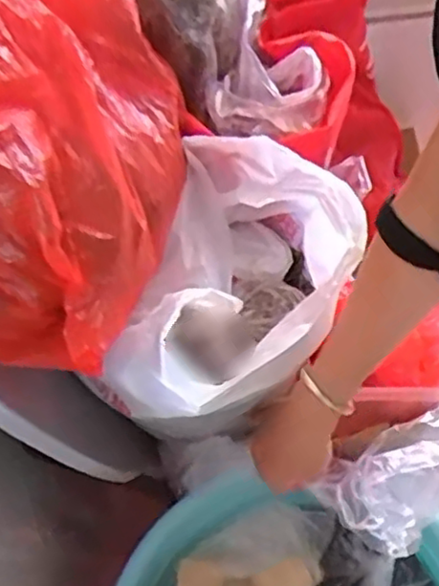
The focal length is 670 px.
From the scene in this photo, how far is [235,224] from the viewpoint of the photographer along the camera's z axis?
2.004 ft

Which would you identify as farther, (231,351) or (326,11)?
(326,11)

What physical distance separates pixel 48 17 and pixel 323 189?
0.209m

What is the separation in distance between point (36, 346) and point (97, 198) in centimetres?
11.7

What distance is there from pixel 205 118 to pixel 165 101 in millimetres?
84

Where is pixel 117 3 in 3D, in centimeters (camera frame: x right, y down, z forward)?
(-6.8, -20.2, 51.7)

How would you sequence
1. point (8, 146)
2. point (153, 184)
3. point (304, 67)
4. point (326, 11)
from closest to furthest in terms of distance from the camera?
1. point (8, 146)
2. point (153, 184)
3. point (304, 67)
4. point (326, 11)

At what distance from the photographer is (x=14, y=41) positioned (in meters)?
0.449

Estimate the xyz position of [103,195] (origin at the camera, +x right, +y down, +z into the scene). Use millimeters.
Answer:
(-73, -62, 474)

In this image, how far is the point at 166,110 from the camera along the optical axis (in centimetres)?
54.3

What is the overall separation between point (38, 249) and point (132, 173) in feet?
0.294

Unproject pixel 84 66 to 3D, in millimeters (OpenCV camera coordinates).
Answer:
(-87, -151, 497)

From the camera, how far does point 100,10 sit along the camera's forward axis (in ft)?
1.895

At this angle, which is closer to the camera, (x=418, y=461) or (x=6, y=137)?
(x=6, y=137)

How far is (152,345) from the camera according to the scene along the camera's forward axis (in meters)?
0.482

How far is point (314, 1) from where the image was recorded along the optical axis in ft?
2.107

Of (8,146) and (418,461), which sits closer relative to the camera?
(8,146)

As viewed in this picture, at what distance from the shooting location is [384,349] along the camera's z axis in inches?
19.97

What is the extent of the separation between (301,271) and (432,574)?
33.0cm

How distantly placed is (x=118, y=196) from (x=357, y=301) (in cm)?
18.3

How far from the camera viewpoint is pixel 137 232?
0.489 m

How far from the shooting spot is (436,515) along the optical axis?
22.31 inches

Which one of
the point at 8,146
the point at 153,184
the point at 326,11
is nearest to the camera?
the point at 8,146
